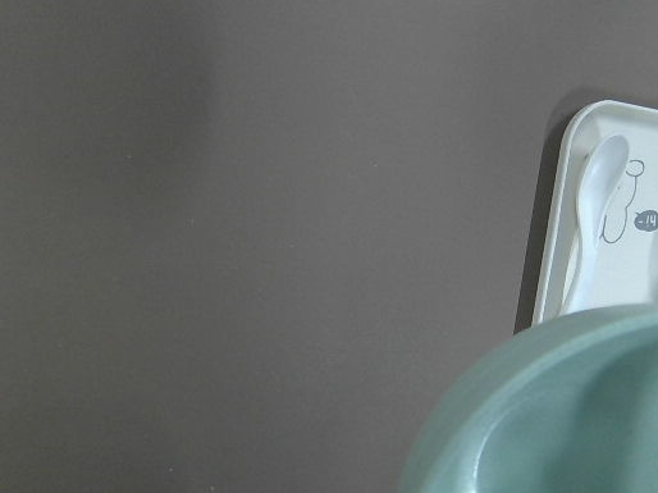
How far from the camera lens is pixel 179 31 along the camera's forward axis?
0.296 metres

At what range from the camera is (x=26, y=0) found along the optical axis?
0.885ft

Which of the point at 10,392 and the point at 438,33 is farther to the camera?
the point at 438,33

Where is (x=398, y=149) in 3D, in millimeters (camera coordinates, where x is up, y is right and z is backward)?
(58, 41, -352)

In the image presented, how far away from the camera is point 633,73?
412mm

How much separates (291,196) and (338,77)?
7.1 centimetres

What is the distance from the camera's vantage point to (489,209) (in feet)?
1.264

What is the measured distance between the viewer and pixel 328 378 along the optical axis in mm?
363

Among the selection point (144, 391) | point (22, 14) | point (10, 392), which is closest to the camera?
point (22, 14)

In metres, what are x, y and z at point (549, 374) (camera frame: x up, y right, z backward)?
(-0.043, 0.073, -0.196)

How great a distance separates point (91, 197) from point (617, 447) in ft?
0.823

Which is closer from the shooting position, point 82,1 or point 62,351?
point 82,1

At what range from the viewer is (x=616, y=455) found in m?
0.200

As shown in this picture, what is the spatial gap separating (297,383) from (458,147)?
0.573ft

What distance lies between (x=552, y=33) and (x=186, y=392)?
1.035 ft

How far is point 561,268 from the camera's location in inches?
16.13

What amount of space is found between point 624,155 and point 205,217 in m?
0.280

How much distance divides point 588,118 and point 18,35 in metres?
0.341

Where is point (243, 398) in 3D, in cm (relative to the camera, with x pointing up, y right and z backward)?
(-8.7, -4.9, -34.3)

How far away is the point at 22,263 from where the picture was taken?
0.288m

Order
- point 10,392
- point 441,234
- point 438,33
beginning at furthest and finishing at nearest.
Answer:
point 441,234, point 438,33, point 10,392

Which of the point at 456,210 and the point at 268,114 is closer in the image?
the point at 268,114

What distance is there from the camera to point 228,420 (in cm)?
34.2
